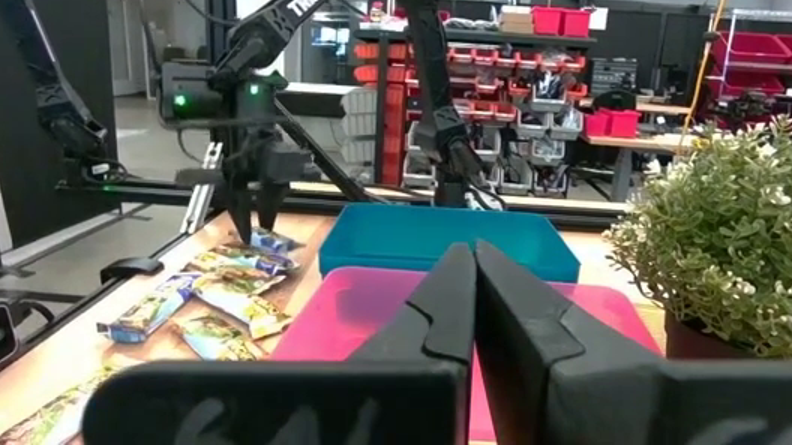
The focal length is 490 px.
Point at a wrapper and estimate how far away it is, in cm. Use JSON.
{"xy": [135, 325], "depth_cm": 42.1}
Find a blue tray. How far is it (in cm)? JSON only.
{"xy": [384, 235], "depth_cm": 63.8}
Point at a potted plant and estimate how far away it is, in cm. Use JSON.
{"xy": [755, 240], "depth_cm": 29.3}
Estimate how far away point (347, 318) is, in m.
0.46
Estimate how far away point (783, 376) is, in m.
0.04
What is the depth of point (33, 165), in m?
2.50
